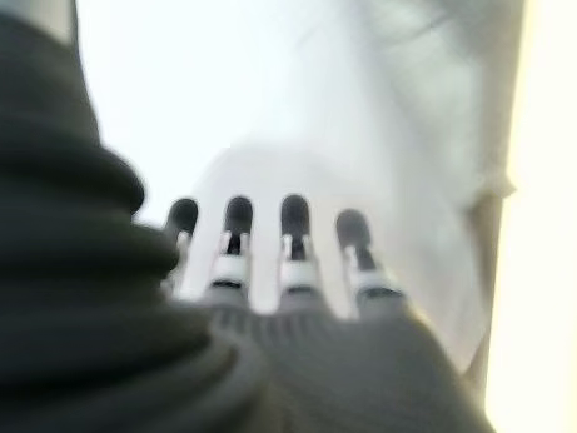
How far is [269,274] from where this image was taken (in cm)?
30.7

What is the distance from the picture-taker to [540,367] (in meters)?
0.49

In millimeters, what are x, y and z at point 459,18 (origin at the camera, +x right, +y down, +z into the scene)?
(181, -213, 427)

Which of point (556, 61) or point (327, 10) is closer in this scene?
point (327, 10)

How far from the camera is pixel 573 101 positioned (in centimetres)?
55.8

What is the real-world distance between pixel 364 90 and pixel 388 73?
3.3 centimetres

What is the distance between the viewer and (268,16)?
357 mm

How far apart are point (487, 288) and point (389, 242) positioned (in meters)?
0.20

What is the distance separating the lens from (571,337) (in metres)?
0.48

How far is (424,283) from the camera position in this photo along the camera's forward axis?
0.29 meters

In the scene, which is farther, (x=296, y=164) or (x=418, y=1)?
(x=418, y=1)

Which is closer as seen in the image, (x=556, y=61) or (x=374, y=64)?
(x=374, y=64)

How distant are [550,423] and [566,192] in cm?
28.0

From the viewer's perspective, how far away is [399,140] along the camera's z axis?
1.024 feet

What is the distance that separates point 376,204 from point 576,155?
15.44 inches

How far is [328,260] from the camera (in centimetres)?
29.6

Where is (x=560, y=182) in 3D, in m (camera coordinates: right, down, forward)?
(0.348, -0.045, 0.537)

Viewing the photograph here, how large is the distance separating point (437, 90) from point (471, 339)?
24.4 cm

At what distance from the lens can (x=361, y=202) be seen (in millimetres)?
300

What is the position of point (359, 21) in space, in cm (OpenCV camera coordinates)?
(6.1, -17.2, 34.0)

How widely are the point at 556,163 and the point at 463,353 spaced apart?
366 mm
